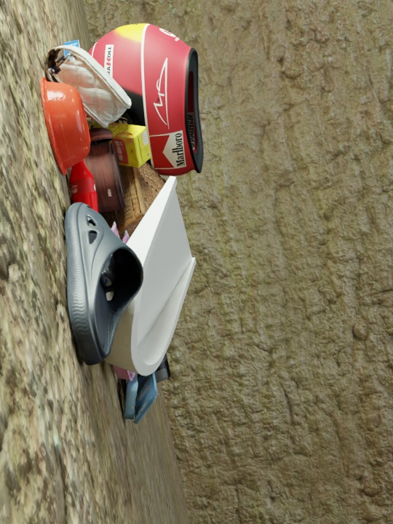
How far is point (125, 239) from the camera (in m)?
0.997
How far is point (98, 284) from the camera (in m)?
0.754
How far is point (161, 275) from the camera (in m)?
0.933
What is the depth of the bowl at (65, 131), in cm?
88.7
